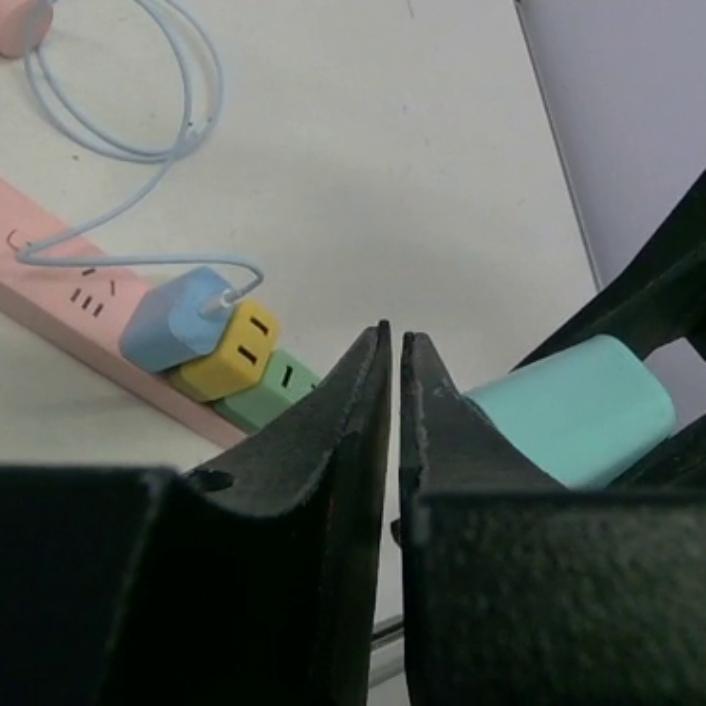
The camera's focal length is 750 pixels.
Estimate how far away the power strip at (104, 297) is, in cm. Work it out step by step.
Physical size ~ 4.9 cm
Edges: (68, 353), (125, 267)
Apparent size = sqrt((125 - 68)**2 + (353 - 267)**2) = 103 px
Depth = focal length * physical size / apparent size = 750 * 4.9 / 103 = 35.7 cm
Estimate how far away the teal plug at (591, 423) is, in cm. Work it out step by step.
Physical size ~ 2.7 cm
Edges: (541, 360), (626, 468)
Apparent size = sqrt((626 - 541)**2 + (468 - 360)**2) = 137 px
Depth = focal length * physical size / apparent size = 750 * 2.7 / 137 = 14.8 cm
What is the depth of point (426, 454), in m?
0.084
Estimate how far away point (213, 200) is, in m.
0.468
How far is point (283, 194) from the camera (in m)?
0.518
